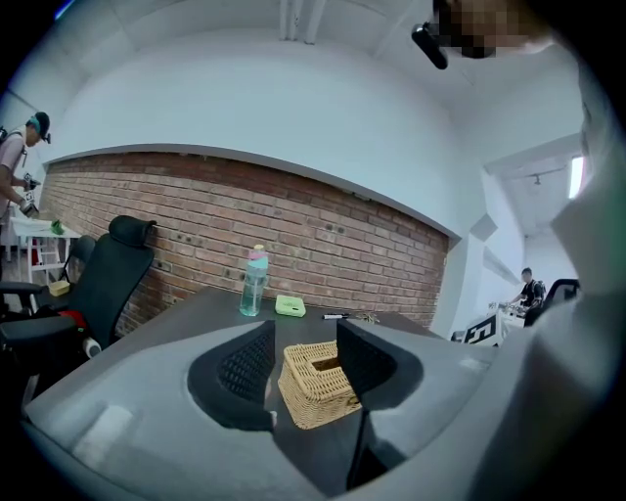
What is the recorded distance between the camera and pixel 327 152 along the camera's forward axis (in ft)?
2.173

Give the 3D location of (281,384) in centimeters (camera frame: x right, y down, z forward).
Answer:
(-6.2, 27.1, 23.1)

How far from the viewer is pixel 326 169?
66.3 cm

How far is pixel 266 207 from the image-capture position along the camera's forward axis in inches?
29.15

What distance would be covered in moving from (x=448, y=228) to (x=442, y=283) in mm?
509

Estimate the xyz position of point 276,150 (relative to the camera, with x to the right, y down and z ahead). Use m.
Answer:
(-0.168, -0.468, 0.611)

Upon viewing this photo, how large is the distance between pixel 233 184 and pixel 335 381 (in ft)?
2.908

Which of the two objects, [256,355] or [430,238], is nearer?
[256,355]

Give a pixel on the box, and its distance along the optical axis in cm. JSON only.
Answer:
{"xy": [318, 383], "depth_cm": 18.3}

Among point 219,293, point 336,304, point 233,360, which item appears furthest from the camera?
point 336,304

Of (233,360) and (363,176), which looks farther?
(363,176)

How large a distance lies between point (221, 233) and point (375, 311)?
1.031 m

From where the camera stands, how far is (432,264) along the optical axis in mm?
1007

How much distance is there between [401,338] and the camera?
0.239ft

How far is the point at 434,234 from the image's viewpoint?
1.007m

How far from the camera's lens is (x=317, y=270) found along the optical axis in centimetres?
80.4

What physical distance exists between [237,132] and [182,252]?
0.683m

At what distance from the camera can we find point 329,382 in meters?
0.188
